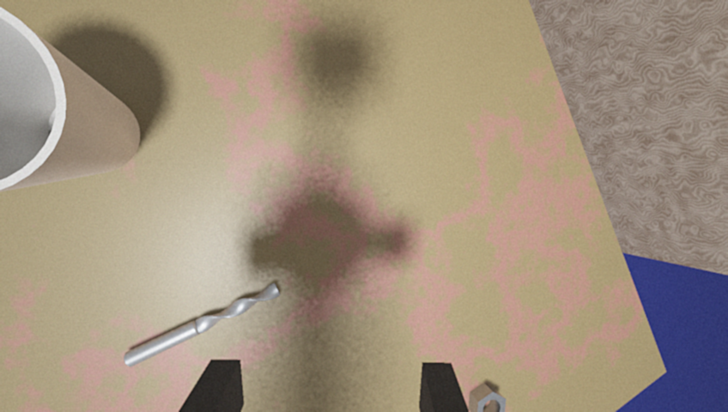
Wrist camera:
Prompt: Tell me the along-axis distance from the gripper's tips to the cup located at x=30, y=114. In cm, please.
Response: 8.5 cm

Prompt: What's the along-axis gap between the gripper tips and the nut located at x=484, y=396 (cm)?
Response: 11.7 cm

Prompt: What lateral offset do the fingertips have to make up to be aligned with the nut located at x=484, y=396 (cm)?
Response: right: 11.2 cm

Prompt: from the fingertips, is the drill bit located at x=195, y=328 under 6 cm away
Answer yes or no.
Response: no

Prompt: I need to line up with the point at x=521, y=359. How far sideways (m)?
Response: right: 0.152 m

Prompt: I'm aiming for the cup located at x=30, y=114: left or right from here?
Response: left

